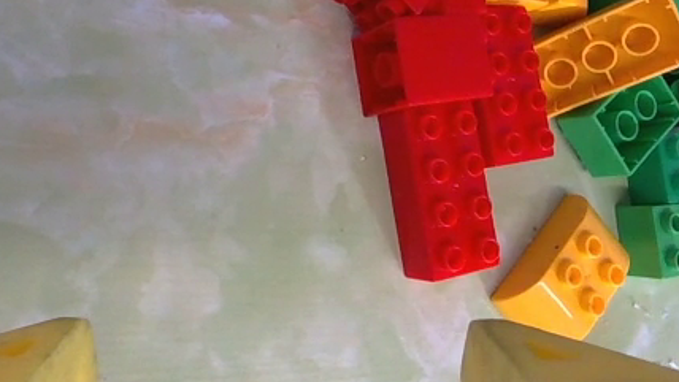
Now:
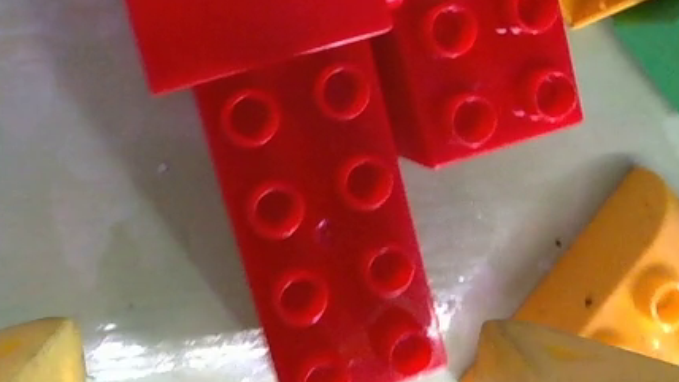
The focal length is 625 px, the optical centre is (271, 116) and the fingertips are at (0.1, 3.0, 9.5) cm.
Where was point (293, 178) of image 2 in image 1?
[445, 157]
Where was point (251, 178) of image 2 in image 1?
[429, 154]
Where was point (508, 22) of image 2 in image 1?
[528, 105]
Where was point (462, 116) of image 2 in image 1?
[511, 141]
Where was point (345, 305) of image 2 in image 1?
[463, 221]
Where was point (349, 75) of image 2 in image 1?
[469, 115]
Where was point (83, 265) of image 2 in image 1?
[322, 203]
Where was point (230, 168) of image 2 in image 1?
[421, 149]
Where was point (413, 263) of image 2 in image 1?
[492, 205]
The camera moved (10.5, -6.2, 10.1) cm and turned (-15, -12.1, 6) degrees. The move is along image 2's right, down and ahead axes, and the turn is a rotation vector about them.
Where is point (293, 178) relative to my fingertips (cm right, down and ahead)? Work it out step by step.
Same point in image 1: (445, 157)
Lens distortion: small
Corrected for the turn = (445, 157) rotated by (15, 12.1, -6) degrees = (600, -41)
Shift in x = 600 - 293 = 307 px
Pixels from centre = 600 - 271 = 329 px
Depth = (focal length * move right - pixels from centre * move ahead) / shift = (625 * 10.5 - 329 * 10.1) / 307 = (6562.5 - 3322.9) / 307 = 3239.6 / 307 = 10.6 cm
Right of the camera = (x - centre x) * depth / focal length = (293 - 271) * 10.6 / 625 = 0.4 cm
Down from the camera = (y - centre y) * depth / focal length = (178 - 116) * 10.6 / 625 = 1.1 cm
From the fingertips = (right, down, depth) - fingertips = (0.4, 1.1, 10.6) - (0.1, 3.0, 9.5) = (0.3, -1.9, 1.1) cm
Is that point where the fingertips would close? no
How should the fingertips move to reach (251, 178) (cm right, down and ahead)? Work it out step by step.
Same point in image 1: (429, 154)
Lens distortion: small
Corrected for the turn = (429, 154) rotated by (15, 12.1, -6) degrees = (580, -42)
Shift in x = 580 - 251 = 329 px
Pixels from centre = 580 - 271 = 309 px
Depth = (focal length * move right - pixels from centre * move ahead) / shift = (625 * 10.5 - 309 * 10.1) / 329 = (6562.5 - 3120.9) / 329 = 3441.6 / 329 = 10.5 cm
Right of the camera = (x - centre x) * depth / focal length = (251 - 271) * 10.5 / 625 = -0.3 cm
Down from the camera = (y - centre y) * depth / focal length = (178 - 116) * 10.5 / 625 = 1.0 cm
From the fingertips = (right, down, depth) - fingertips = (-0.3, 1.0, 10.5) - (0.1, 3.0, 9.5) = (-0.4, -2.0, 1.0) cm
Is that point where the fingertips would close? no
